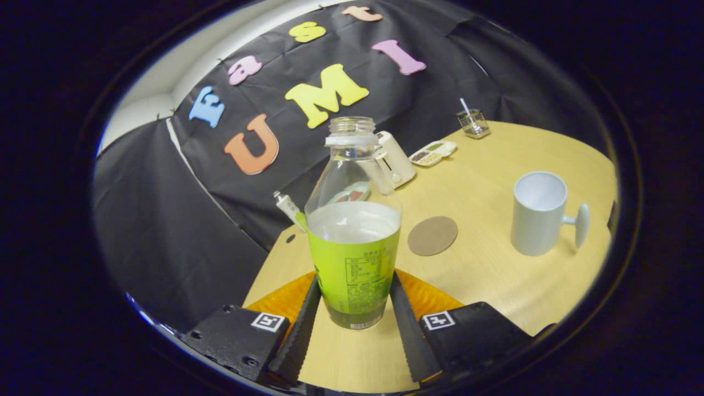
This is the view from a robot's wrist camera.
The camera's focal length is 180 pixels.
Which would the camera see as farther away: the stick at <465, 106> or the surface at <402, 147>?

surface at <402, 147>

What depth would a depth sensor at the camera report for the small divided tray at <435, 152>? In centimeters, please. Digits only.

57.6

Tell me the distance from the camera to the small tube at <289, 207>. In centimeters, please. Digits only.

62.9

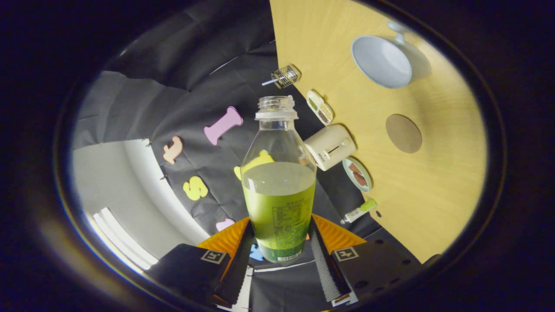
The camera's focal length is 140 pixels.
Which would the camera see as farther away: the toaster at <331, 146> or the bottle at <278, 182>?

toaster

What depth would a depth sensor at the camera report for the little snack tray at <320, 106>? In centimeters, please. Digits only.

60.4

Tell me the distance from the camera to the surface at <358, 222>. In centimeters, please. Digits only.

80.2

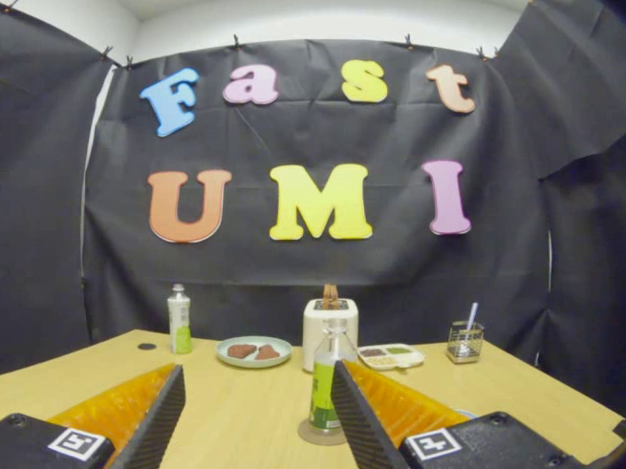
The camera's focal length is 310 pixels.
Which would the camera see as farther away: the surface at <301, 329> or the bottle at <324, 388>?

surface at <301, 329>

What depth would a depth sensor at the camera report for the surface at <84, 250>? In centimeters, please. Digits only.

91.0

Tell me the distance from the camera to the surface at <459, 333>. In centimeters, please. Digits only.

67.8

